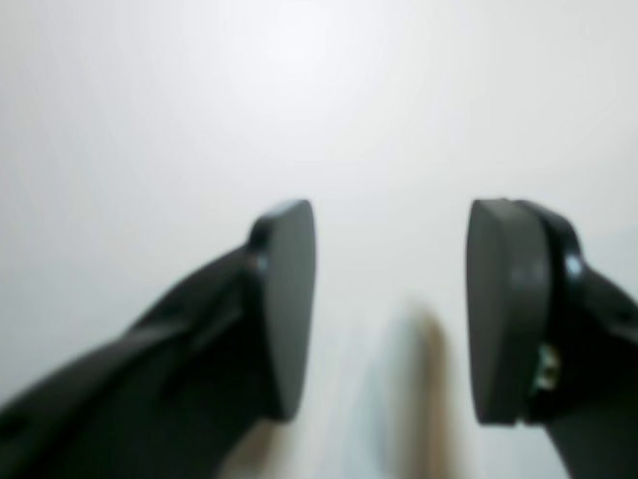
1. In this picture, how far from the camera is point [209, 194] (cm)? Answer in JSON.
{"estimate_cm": 14.9}
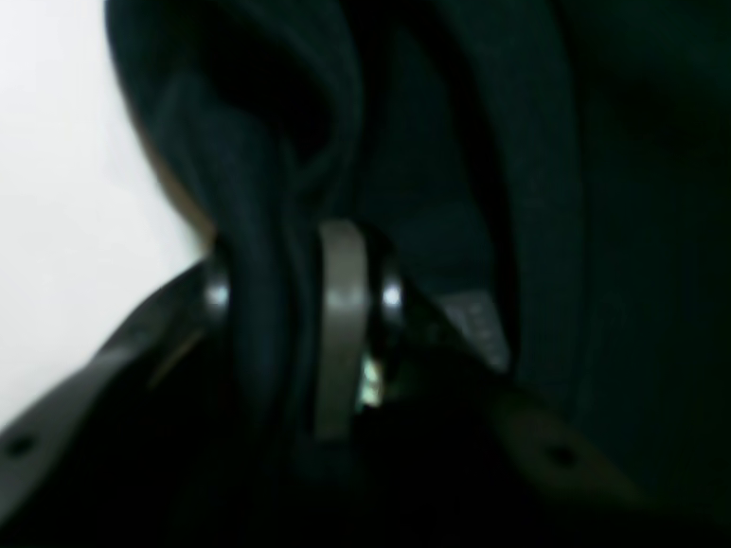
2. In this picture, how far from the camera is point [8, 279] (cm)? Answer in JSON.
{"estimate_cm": 9.3}
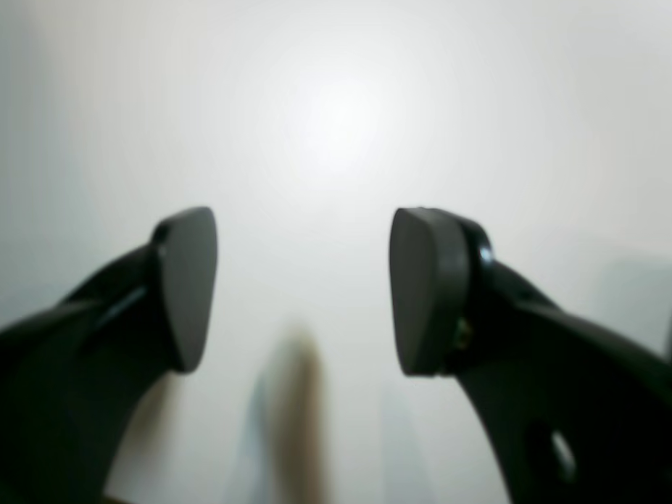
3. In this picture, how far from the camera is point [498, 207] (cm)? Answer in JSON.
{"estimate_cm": 20.7}
